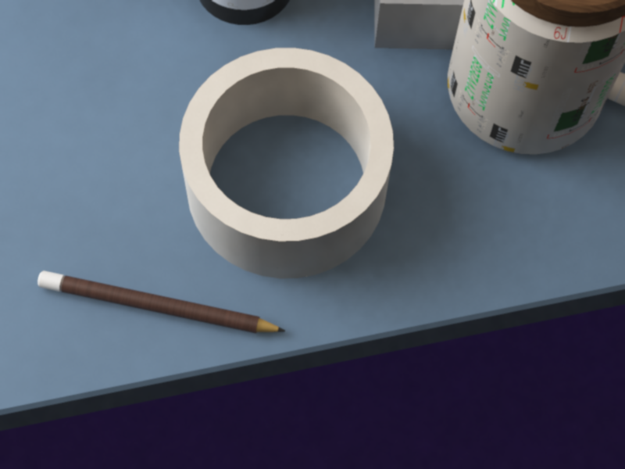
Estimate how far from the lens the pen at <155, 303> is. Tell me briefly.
0.598 meters, roughly.

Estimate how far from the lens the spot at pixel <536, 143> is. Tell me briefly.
0.621 meters, roughly.

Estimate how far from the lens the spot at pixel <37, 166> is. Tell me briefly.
0.632 meters, roughly.

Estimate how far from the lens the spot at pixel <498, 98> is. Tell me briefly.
0.592 meters, roughly.

